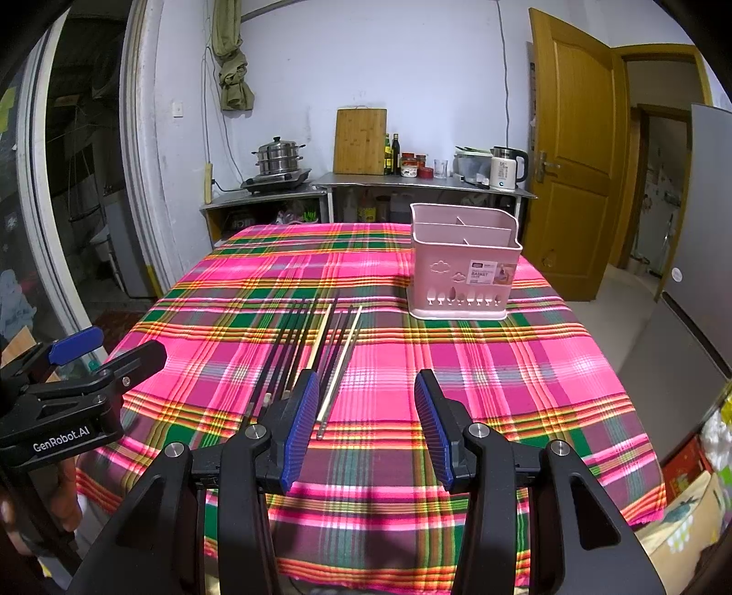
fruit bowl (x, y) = no fruit bowl in this image
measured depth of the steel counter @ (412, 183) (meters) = 1.292
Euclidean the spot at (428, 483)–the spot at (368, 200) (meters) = 1.657
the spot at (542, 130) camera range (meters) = 1.096
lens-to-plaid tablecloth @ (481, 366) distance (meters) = 0.306
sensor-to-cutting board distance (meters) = 1.517
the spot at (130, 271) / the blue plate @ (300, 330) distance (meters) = not in this picture
